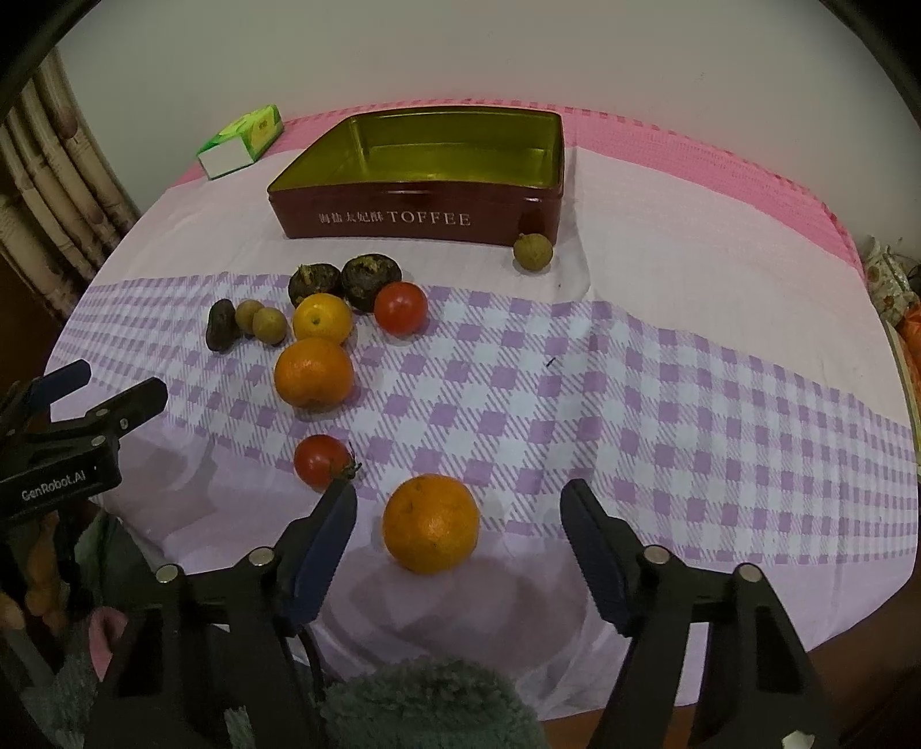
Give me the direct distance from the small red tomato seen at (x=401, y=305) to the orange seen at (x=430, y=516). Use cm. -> 11.5 cm
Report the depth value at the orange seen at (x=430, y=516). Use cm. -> 13.1 cm
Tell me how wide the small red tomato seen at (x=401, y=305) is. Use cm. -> 3.1 cm
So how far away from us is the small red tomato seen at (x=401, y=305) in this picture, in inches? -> 7.5 in
